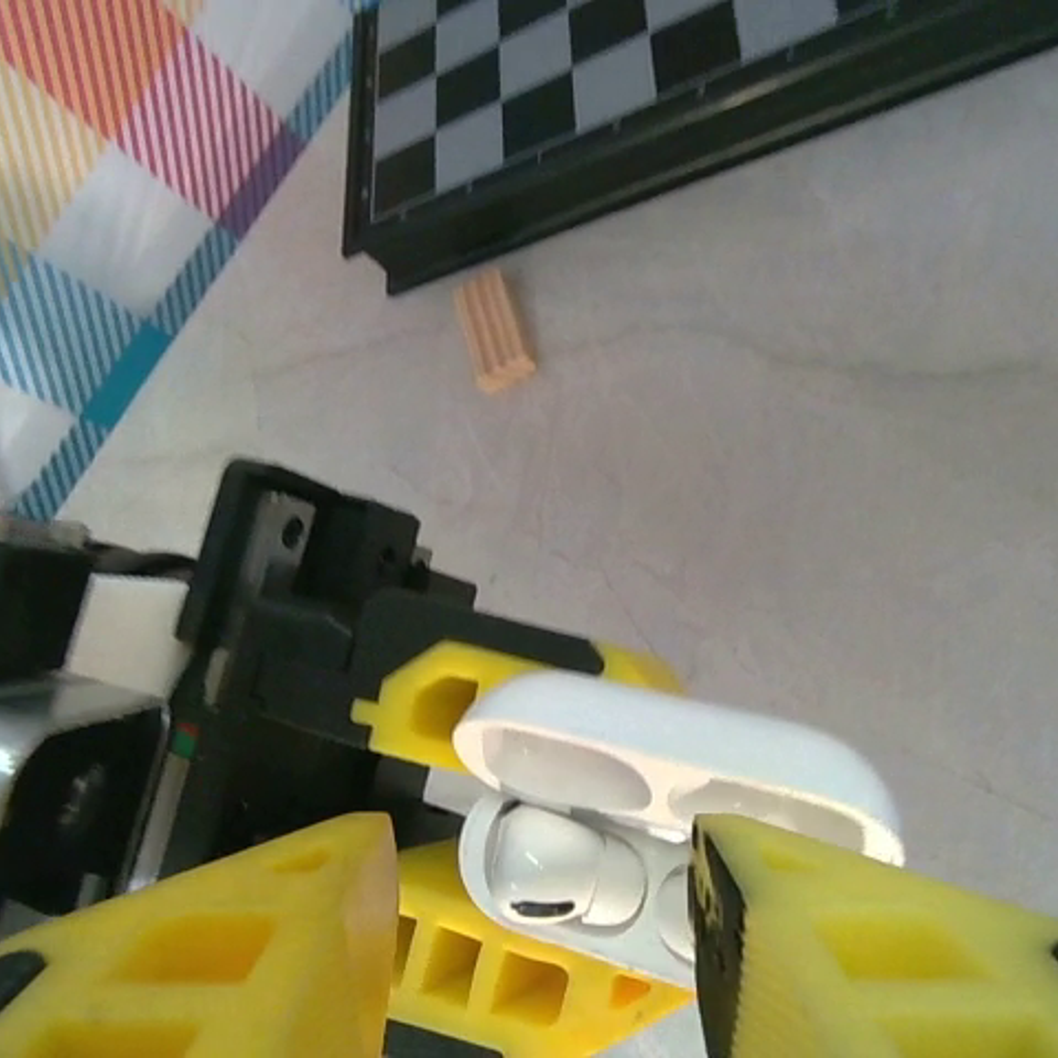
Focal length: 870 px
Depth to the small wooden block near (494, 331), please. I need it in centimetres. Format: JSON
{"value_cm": 42.8}
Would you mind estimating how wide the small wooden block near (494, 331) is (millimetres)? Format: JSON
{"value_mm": 31}
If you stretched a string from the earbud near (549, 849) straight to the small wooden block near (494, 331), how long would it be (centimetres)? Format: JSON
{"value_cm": 33.9}
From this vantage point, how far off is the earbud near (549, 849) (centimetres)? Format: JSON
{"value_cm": 12.2}
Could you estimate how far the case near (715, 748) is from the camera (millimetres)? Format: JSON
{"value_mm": 109}
